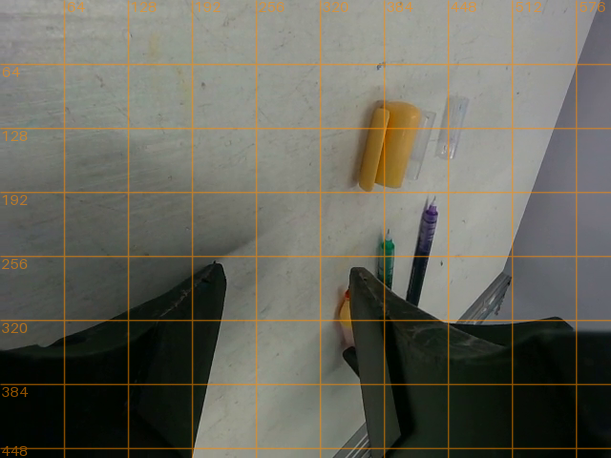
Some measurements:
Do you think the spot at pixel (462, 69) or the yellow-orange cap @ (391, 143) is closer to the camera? yellow-orange cap @ (391, 143)
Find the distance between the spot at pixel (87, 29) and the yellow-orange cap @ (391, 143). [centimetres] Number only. 13.1
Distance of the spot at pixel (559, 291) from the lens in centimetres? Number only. 59.8
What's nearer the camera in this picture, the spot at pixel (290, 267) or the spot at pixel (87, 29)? spot at pixel (87, 29)
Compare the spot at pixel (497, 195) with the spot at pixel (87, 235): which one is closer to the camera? spot at pixel (87, 235)
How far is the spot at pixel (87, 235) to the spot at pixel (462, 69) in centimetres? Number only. 23.4
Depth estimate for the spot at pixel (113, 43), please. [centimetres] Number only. 9.5
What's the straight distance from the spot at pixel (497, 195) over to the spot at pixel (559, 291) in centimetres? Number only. 30.6
